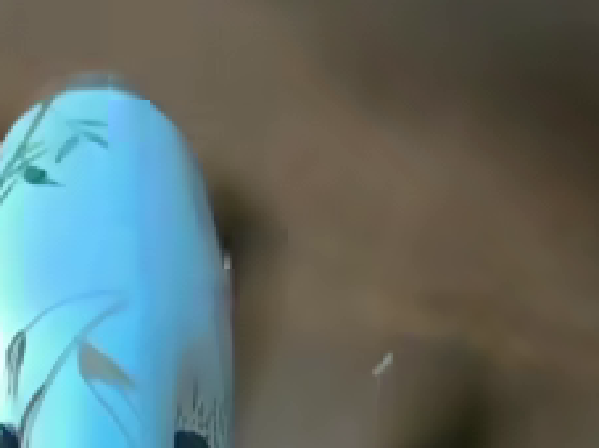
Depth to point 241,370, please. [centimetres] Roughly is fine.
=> About 45 centimetres.
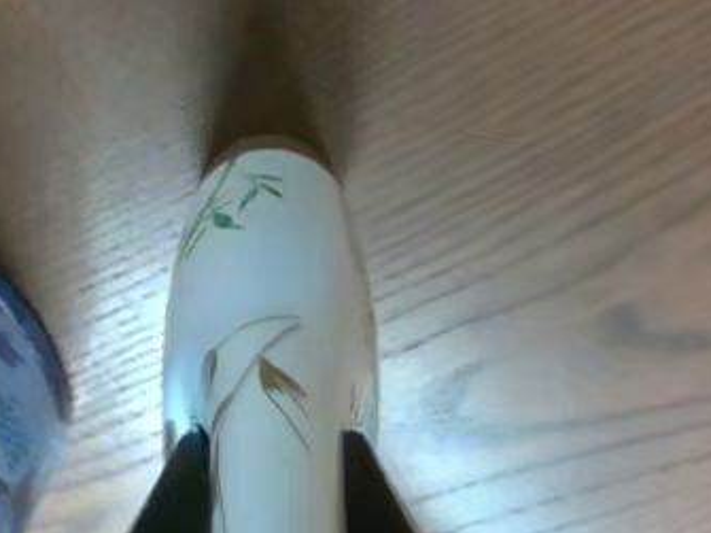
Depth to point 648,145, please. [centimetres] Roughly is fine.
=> About 24 centimetres.
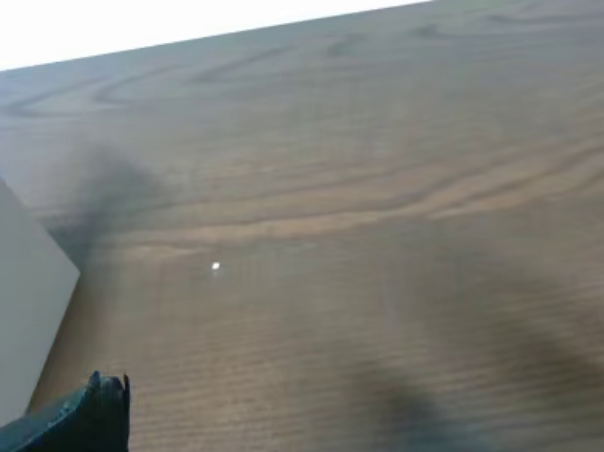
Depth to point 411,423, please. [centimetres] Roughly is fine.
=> About 22 centimetres.
